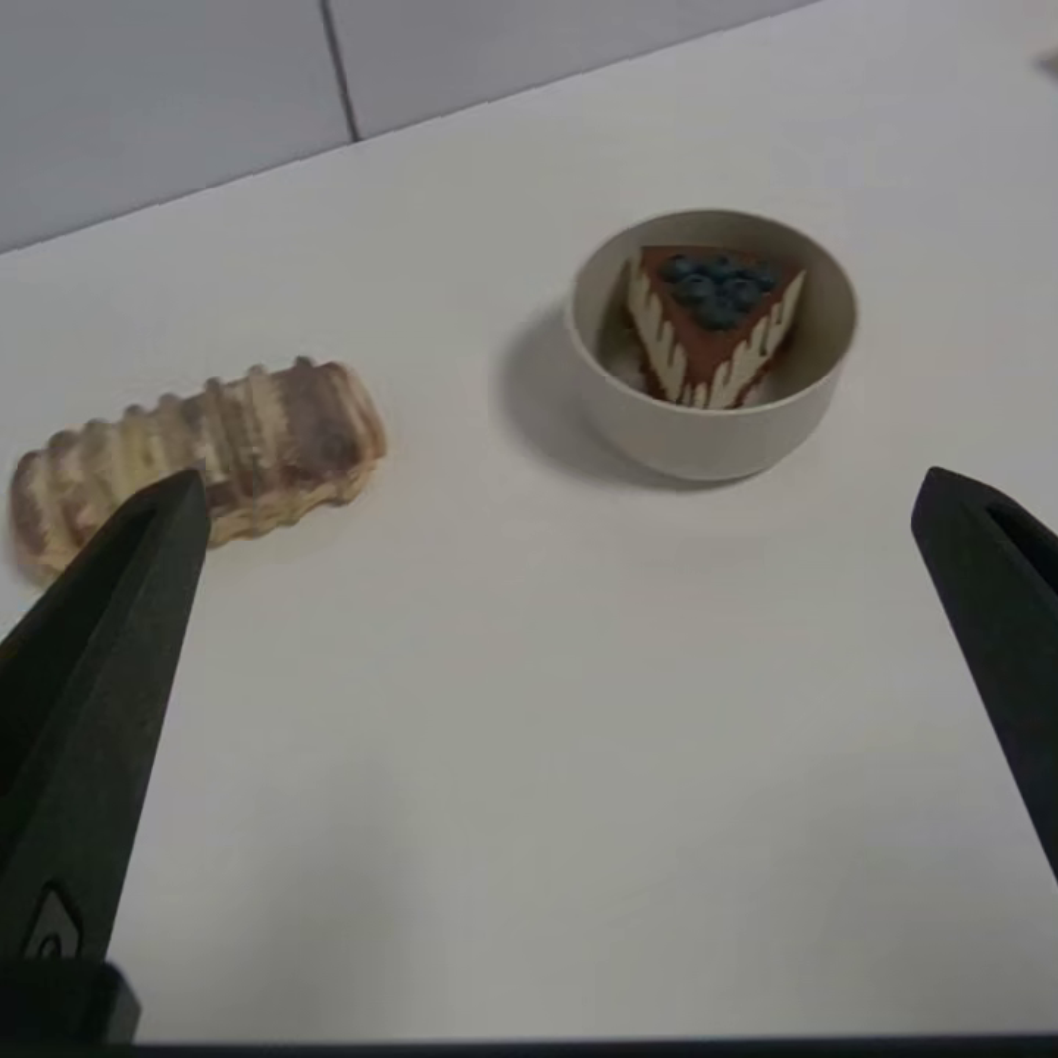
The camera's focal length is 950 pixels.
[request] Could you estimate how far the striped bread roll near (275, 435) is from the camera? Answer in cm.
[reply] 38.8 centimetres
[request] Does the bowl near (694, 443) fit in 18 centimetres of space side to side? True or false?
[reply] True
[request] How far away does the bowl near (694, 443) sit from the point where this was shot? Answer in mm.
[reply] 363 millimetres
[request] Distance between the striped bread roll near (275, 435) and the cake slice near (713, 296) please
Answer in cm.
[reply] 18.6 centimetres
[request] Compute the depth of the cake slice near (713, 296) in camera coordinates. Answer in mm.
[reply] 381 millimetres
